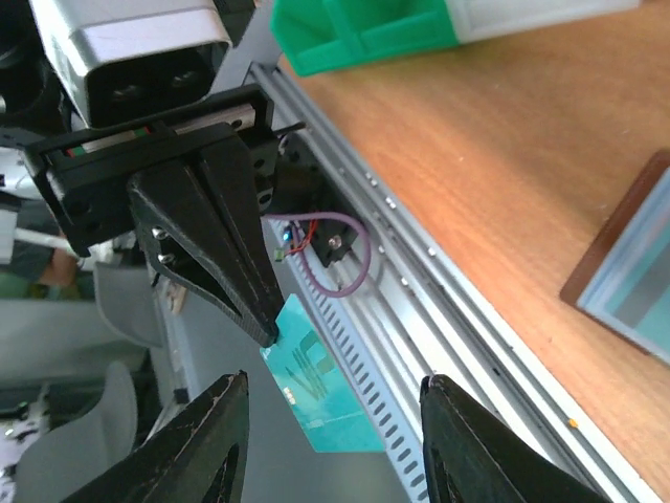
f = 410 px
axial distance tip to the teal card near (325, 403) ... 0.034 m.
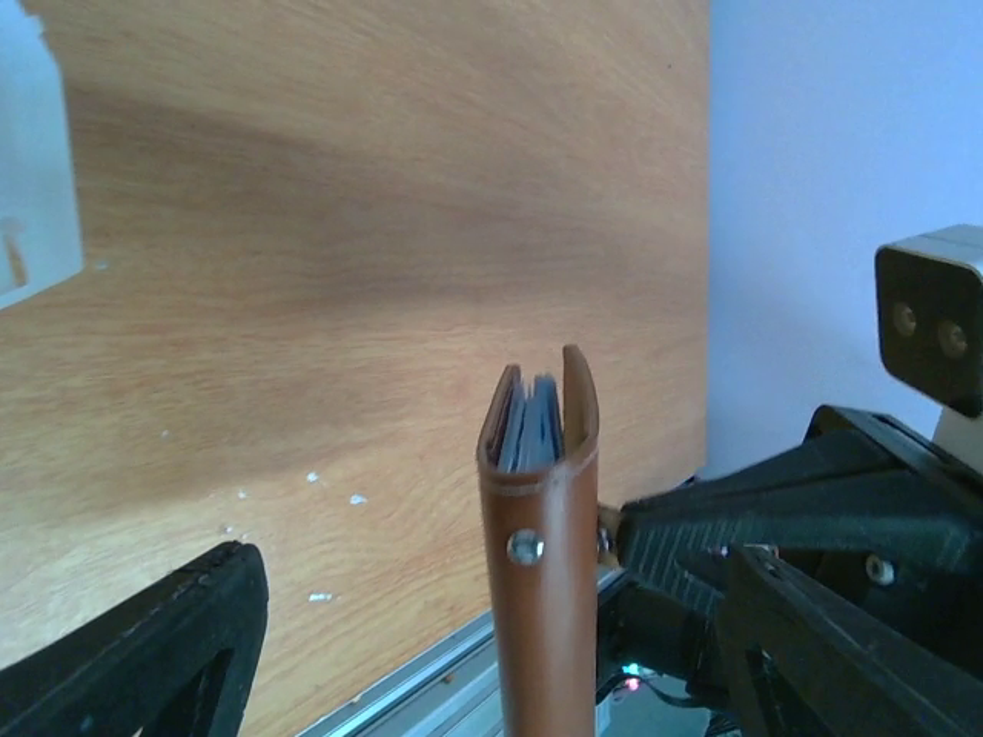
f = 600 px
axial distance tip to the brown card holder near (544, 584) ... 0.015 m.
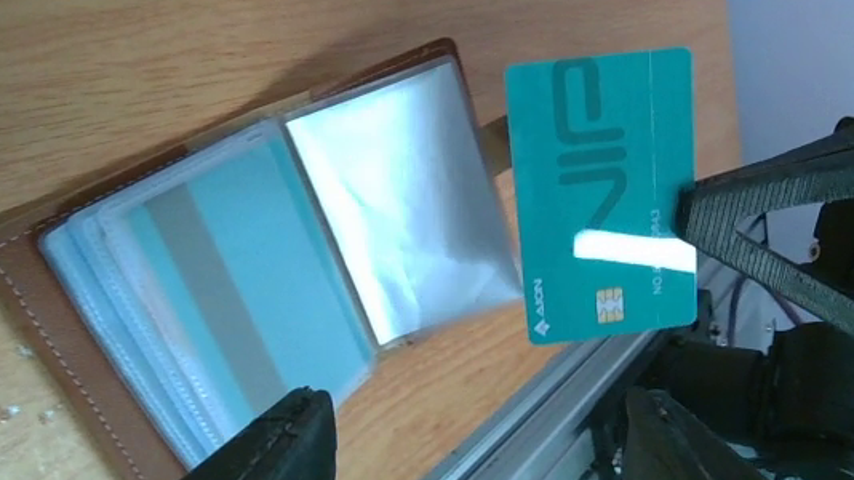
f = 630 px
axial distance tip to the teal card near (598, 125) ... 0.100 m.
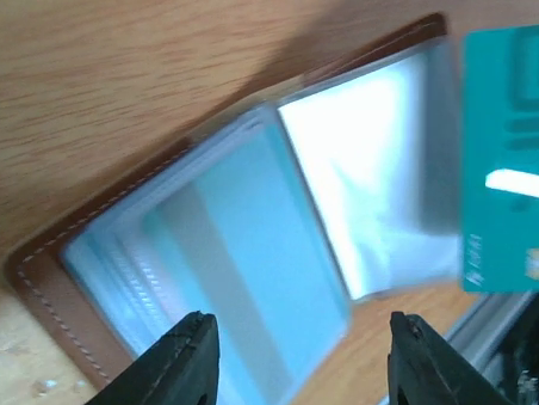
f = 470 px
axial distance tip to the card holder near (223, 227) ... 0.043 m.
